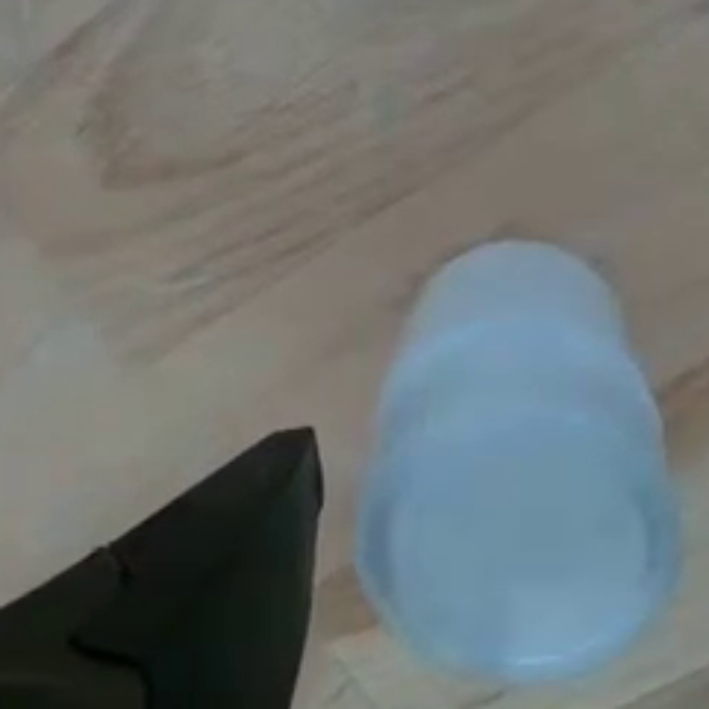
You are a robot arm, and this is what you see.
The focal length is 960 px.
What does the white vial at pixel (513,457) measure across? Reply in plain English.

Approximately 32 mm.

Let me know the depth of the white vial at pixel (513,457). Reply in plain English.

95 mm or so.

